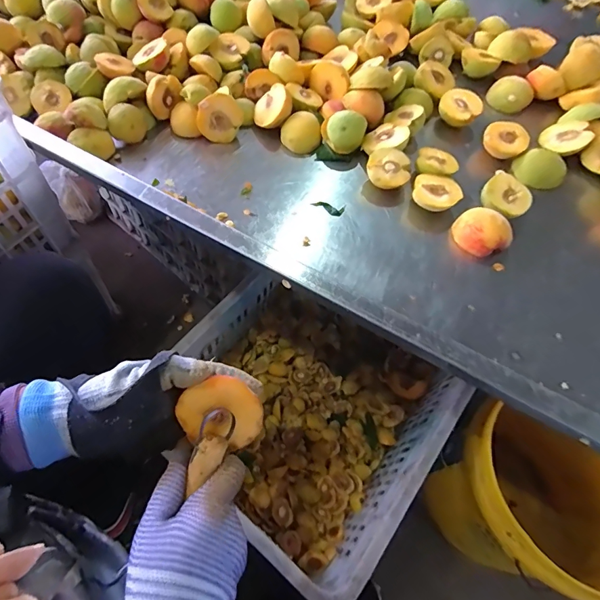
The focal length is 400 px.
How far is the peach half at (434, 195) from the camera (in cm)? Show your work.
Edge pixels: (411, 194), (463, 194)
Physical size ≈ 7.3 cm
Size in pixels = 463 - 411 = 52 px
Distance = focal length × physical size / size in pixels = 400 × 7.3 / 52 = 56.2 cm
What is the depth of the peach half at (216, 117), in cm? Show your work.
Edge pixels: (217, 90), (217, 143)
Physical size ≈ 8.3 cm
Size in pixels = 143 - 90 = 53 px
Distance = focal length × physical size / size in pixels = 400 × 8.3 / 53 = 62.6 cm
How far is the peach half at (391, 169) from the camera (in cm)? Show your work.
Edge pixels: (365, 168), (410, 168)
Physical size ≈ 6.5 cm
Size in pixels = 410 - 365 = 45 px
Distance = focal length × physical size / size in pixels = 400 × 6.5 / 45 = 57.8 cm
